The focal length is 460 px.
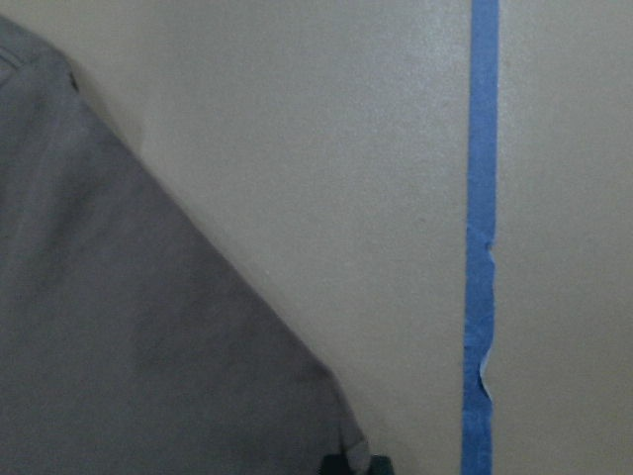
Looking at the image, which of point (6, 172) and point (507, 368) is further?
point (6, 172)

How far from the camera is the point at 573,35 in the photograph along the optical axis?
0.17 m

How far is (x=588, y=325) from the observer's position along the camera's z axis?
0.15 metres

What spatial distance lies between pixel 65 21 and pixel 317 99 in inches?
4.38

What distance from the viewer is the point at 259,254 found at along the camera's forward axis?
0.17 meters

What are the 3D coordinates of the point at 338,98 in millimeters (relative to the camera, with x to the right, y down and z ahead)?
(8, -52, 174)

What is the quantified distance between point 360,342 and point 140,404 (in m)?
0.08

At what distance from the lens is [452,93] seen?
0.559 feet

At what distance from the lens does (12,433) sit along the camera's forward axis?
164 millimetres

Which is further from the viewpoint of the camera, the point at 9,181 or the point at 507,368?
the point at 9,181

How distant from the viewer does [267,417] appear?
157 mm

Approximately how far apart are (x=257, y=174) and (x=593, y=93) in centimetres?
12.7

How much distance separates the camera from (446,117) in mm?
169

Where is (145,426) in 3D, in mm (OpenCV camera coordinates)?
(-60, 67, 160)

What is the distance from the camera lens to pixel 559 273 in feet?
0.52

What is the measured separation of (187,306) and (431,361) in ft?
0.29

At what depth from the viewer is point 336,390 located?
0.515 ft

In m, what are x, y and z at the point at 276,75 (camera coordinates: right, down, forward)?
(-0.016, -0.062, 0.177)

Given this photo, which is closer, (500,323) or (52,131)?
(500,323)

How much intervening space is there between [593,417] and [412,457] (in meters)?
0.06

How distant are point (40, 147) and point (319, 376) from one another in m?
0.14
